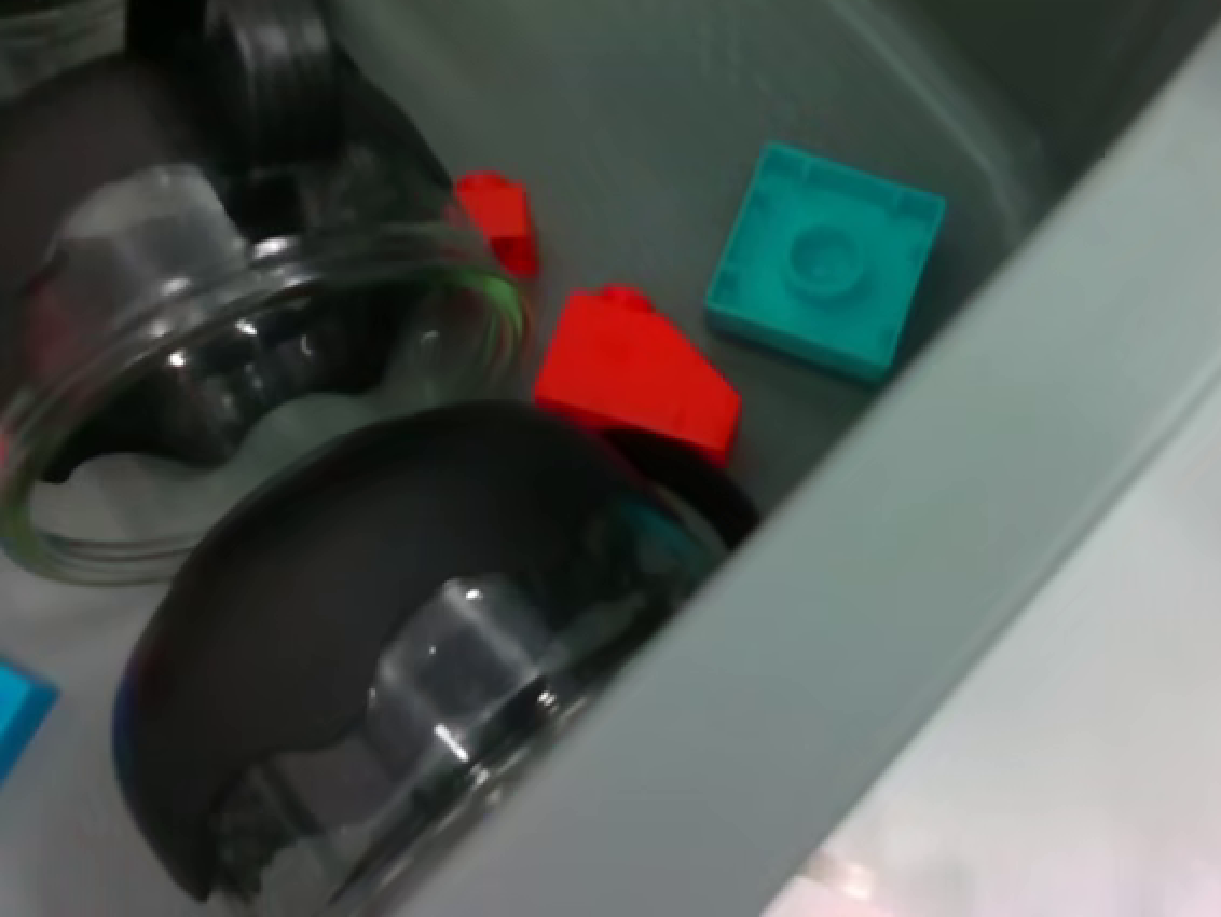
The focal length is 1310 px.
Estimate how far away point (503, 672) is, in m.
0.138
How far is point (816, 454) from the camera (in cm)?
21.8
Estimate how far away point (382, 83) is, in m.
0.243
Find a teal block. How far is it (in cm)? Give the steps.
Position in the image: (829, 259)
Endpoints: (789, 356), (855, 169)
Apparent span = √((855 − 789)² + (356 − 169)²) = 198 px
Real span ≈ 3.4 cm
Distance = focal length × real span ÷ apparent span = 1310 × 3.4 ÷ 198 = 22.5 cm
